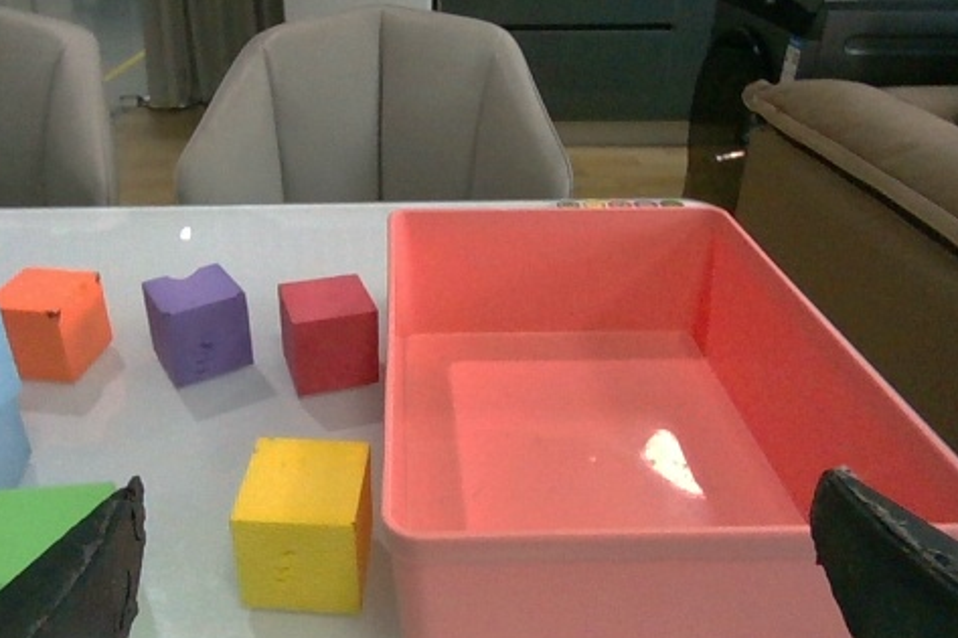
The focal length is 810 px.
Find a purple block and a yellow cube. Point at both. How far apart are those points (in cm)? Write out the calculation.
Purple block: at (197, 312), depth ~ 55.9 cm
Yellow cube: at (300, 519), depth ~ 37.6 cm
Offset across the image ~ 13.2 cm
Depth offset = 55.9 - 37.6 = 18.3 cm
Straight-line distance = sqrt(offset across the image**2 + depth offset**2) = sqrt(13.2**2 + 18.3**2) = 22.6 cm
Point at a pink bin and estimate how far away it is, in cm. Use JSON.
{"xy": [624, 404], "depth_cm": 55.2}
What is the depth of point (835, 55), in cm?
169.1
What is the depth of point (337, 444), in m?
0.421
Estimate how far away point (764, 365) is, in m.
0.505
